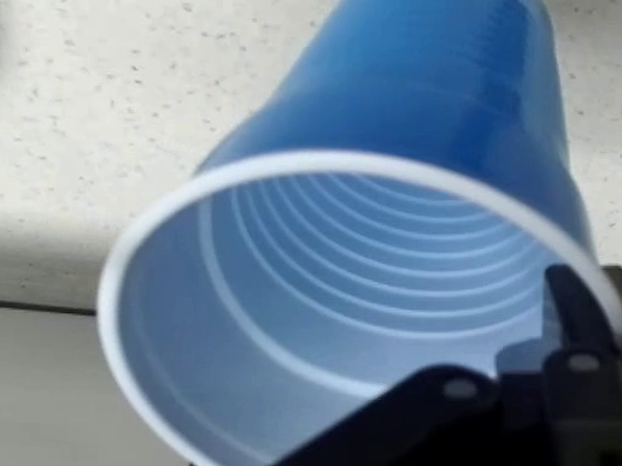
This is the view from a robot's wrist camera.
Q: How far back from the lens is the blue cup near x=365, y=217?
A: ~22.9 centimeters
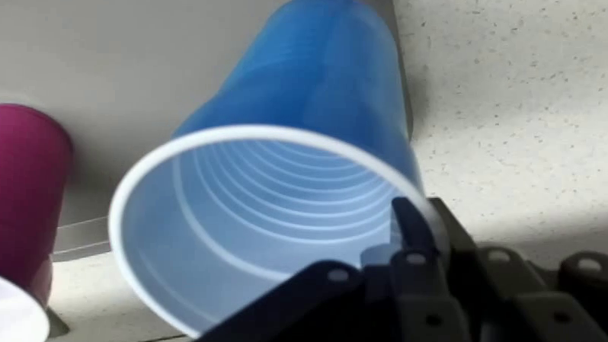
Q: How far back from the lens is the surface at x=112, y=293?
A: ~45.8 centimeters
